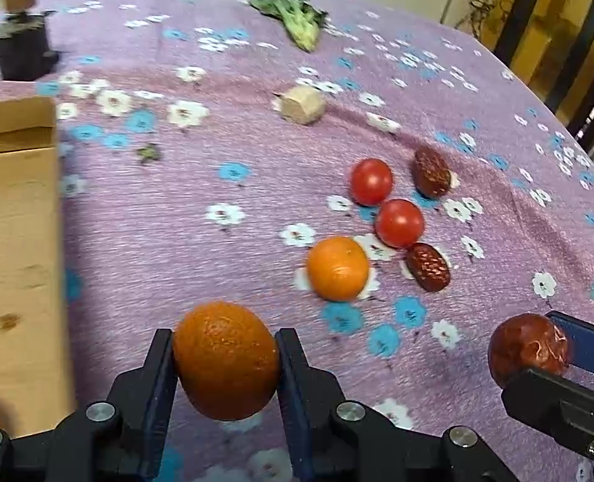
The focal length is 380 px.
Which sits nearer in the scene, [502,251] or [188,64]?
[502,251]

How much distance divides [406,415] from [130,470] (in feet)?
0.47

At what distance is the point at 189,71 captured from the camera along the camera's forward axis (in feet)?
0.94

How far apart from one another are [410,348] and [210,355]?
13.1cm

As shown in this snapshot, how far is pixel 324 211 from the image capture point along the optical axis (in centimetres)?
23.8

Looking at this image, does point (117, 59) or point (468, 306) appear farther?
point (117, 59)

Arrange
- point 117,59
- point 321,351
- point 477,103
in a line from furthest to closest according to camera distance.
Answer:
point 477,103 → point 117,59 → point 321,351

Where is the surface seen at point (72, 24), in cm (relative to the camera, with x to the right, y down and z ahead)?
(-26.4, -27.5, 35.6)

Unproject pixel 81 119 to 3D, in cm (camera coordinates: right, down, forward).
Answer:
(-15.7, -9.3, 24.2)

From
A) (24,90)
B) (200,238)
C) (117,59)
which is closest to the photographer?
(200,238)

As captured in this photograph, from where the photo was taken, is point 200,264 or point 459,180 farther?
point 459,180

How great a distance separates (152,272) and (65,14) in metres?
0.44

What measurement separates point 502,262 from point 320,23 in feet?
1.27

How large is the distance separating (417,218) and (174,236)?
0.14m

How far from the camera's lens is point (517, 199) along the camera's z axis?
28.1 cm

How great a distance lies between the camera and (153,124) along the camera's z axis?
0.25 m

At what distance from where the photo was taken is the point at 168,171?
0.23 metres

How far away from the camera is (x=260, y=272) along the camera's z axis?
199mm

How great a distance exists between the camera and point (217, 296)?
0.602ft

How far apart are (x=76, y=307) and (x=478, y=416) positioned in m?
0.22

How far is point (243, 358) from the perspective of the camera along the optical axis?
9.7cm

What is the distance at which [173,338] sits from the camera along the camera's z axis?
0.348 ft

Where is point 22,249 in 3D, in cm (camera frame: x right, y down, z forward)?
(-14.4, 0.4, 16.4)
